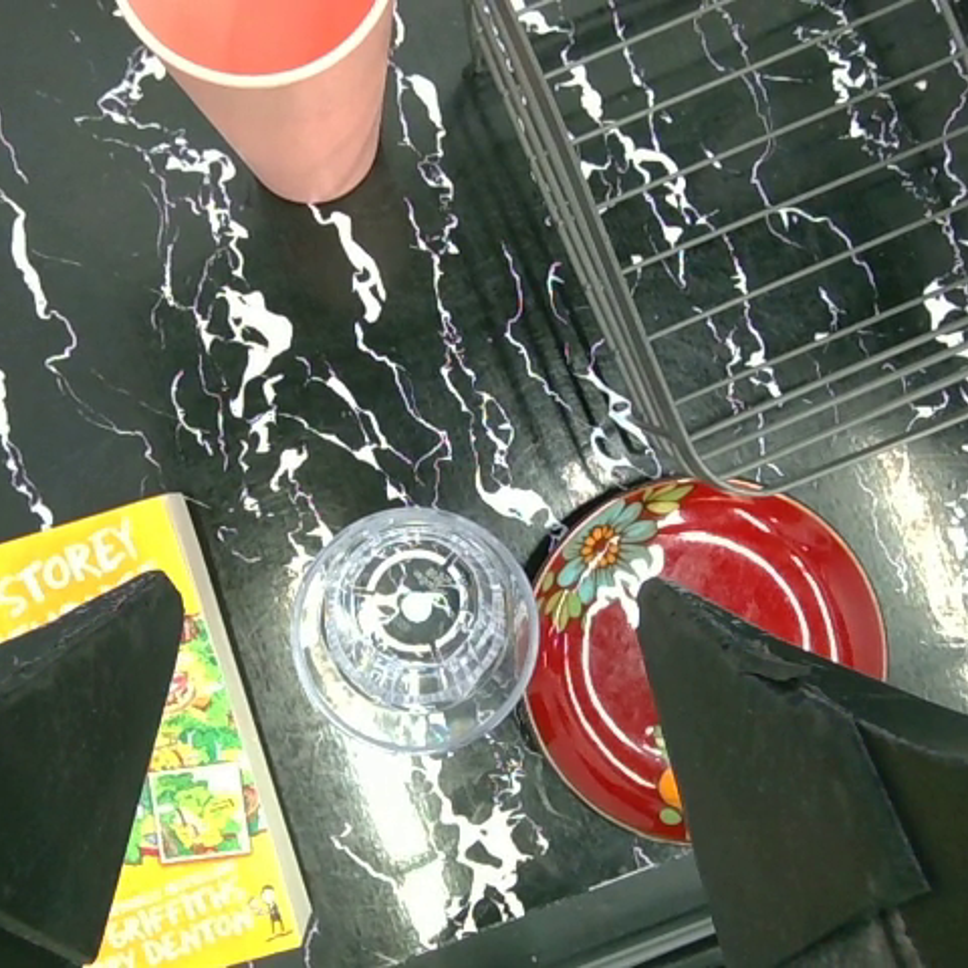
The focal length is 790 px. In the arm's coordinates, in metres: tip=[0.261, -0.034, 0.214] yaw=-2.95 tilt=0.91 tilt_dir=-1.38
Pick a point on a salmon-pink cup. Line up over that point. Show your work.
Salmon-pink cup: at (287, 75)
Going straight down, the gripper lands at: (419, 554)
Error right in the image ~ -0.039 m
Error up in the image ~ 0.144 m
Image right, in the arm's axes = (cos(yaw), sin(yaw)) = (cos(-2.95), sin(-2.95)) = (-0.982, -0.190)
Image up, in the arm's axes = (-sin(yaw), cos(yaw)) = (0.190, -0.982)
Move = error right * image right + error up * image up = -0.039 * (-0.982, -0.190) + 0.144 * (0.190, -0.982) = (0.066, -0.134) m
Goal = tip + move = (0.261, -0.034) + (0.066, -0.134) = (0.327, -0.168) m
Distance to move = sqrt(0.066**2 + (-0.134)**2) = 0.149 m
Lined up already (within 0.02 m)? 0.149 >= 0.02, so no
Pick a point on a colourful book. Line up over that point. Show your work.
Colourful book: at (210, 892)
Going straight down, the gripper lands at: (419, 554)
Error right in the image ~ -0.085 m
Error up in the image ~ -0.141 m
Image right, in the arm's axes = (cos(yaw), sin(yaw)) = (cos(-2.95), sin(-2.95)) = (-0.982, -0.190)
Image up, in the arm's axes = (-sin(yaw), cos(yaw)) = (0.190, -0.982)
Move = error right * image right + error up * image up = -0.085 * (-0.982, -0.190) + (-0.141) * (0.190, -0.982) = (0.057, 0.155) m
Goal = tip + move = (0.261, -0.034) + (0.057, 0.155) = (0.318, 0.121) m
Distance to move = sqrt(0.057**2 + 0.155**2) = 0.165 m
Lined up already (within 0.02 m)? 0.165 >= 0.02, so no
